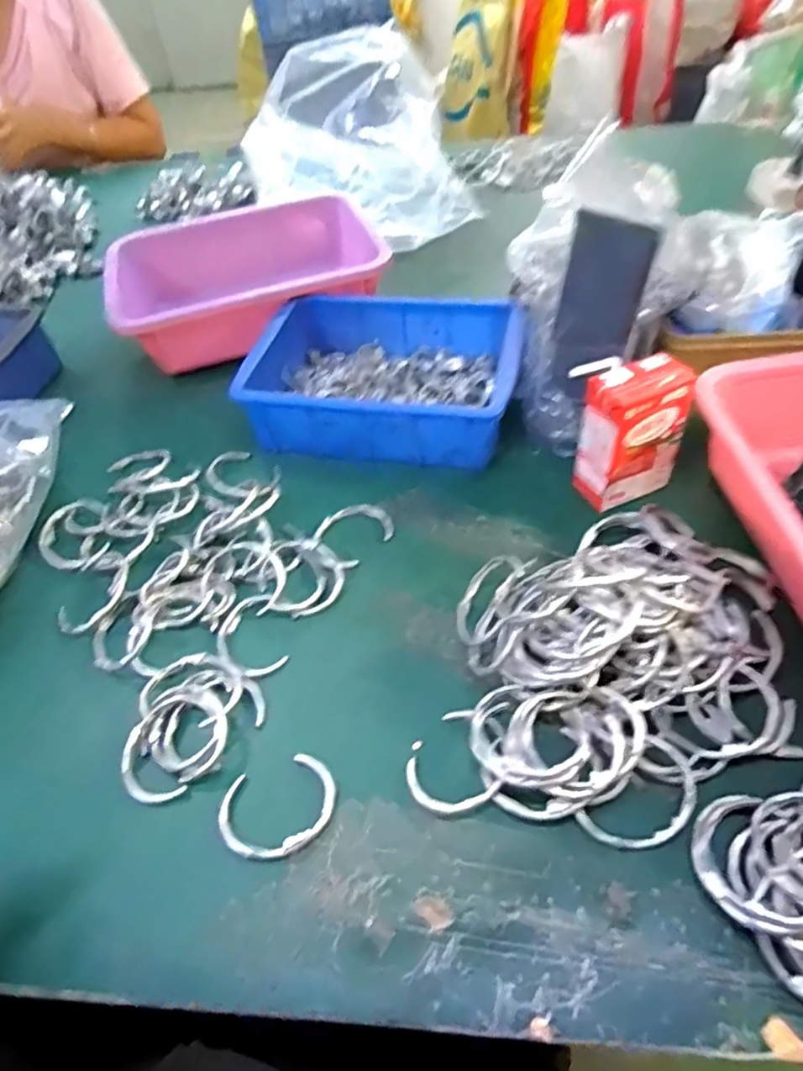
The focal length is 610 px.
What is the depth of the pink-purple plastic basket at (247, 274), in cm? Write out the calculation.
Edges: (105, 314), (391, 254)
Real span ≈ 34.5 cm
Apparent span = √((391 − 105)² + (314 − 254)²) = 292 px
Distance = focal length × real span ÷ apparent span = 610 × 34.5 ÷ 292 = 72.1 cm
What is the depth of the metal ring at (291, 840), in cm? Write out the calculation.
Edges: (219, 807), (335, 807)
Real span ≈ 7.0 cm
Apparent span = 335 − 219 = 116 px
Distance = focal length × real span ÷ apparent span = 610 × 7.0 ÷ 116 = 36.8 cm
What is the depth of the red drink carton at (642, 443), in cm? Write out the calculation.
Edges: (645, 359), (621, 505)
Real span ≈ 11.5 cm
Apparent span = √((645 − 621)² + (505 − 359)²) = 148 px
Distance = focal length × real span ÷ apparent span = 610 × 11.5 ÷ 148 = 47.4 cm
